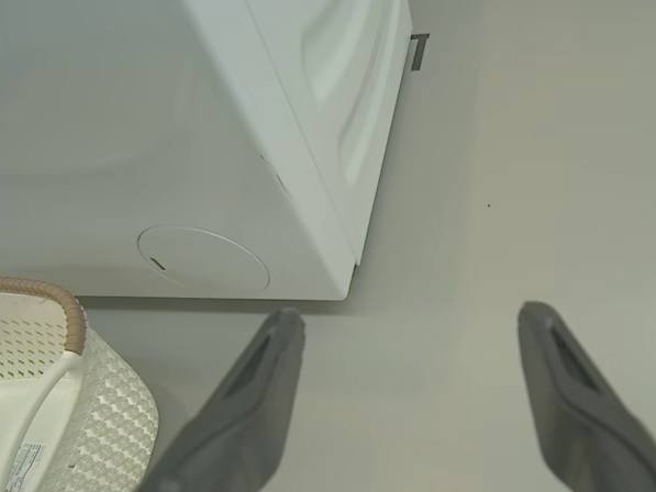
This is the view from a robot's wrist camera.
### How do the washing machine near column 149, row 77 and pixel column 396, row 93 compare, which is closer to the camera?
washing machine near column 149, row 77

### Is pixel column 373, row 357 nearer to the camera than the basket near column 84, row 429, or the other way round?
basket near column 84, row 429

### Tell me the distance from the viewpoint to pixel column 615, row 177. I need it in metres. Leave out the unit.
0.499

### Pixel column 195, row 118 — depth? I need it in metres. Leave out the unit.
0.333

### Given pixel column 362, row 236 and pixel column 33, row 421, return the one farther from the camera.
pixel column 362, row 236

